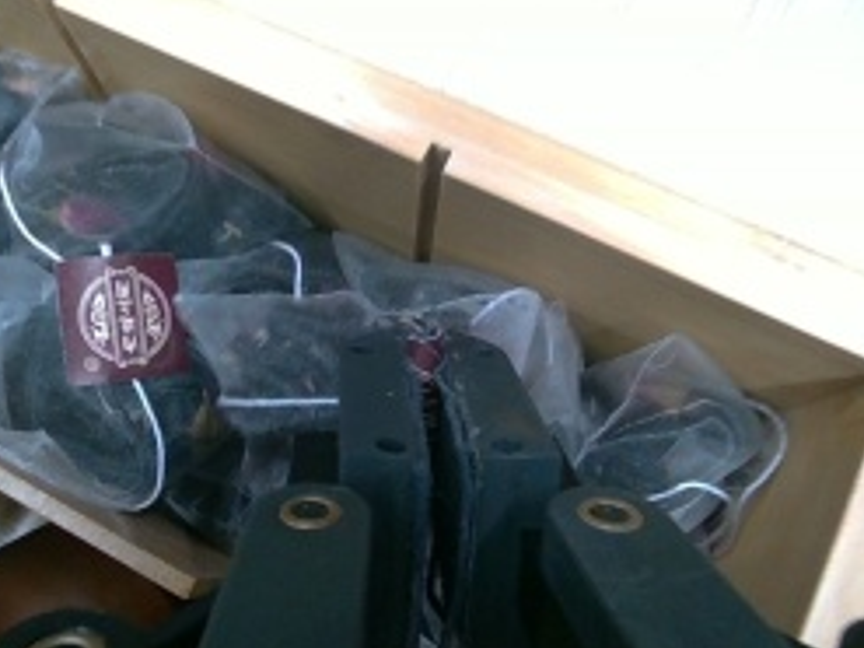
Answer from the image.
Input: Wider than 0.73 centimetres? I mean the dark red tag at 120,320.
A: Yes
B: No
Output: A
